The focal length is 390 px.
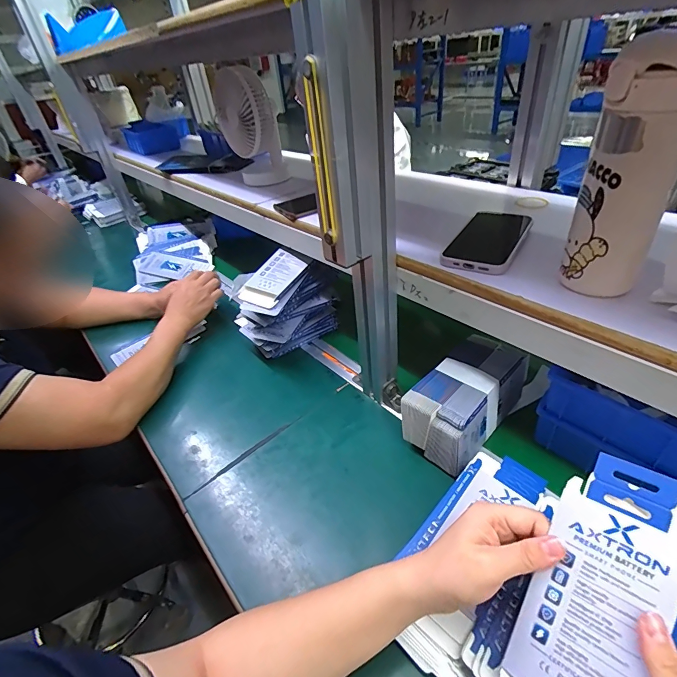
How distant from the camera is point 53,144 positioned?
2.018 metres

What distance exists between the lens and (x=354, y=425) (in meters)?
0.567

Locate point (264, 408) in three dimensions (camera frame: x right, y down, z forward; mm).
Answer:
(-119, 113, 621)

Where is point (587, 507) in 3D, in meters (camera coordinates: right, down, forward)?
(0.183, 0.124, 0.283)

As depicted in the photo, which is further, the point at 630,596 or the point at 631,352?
the point at 631,352

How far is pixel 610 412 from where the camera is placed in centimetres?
41.6

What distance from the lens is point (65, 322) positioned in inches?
32.21

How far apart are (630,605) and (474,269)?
0.302 metres

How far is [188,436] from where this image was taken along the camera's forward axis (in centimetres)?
58.8

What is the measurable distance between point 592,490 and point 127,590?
1.138m

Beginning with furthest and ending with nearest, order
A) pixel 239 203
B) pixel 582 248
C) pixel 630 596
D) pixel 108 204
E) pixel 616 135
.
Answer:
pixel 108 204 → pixel 239 203 → pixel 582 248 → pixel 616 135 → pixel 630 596

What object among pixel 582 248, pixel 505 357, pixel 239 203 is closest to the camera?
pixel 582 248

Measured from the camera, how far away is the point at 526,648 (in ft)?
0.890

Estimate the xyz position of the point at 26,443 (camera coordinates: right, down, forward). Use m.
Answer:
(-0.433, 0.146, 0.536)

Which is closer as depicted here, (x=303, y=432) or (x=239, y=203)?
(x=303, y=432)

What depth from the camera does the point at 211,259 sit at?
3.408ft

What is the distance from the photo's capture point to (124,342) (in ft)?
2.700

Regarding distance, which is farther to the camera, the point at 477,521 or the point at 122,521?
the point at 122,521

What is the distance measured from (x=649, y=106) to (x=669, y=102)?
0.011 m

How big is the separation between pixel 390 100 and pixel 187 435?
520 millimetres

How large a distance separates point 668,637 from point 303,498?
0.351m

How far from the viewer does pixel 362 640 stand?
31.0 centimetres

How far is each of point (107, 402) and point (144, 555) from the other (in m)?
0.444
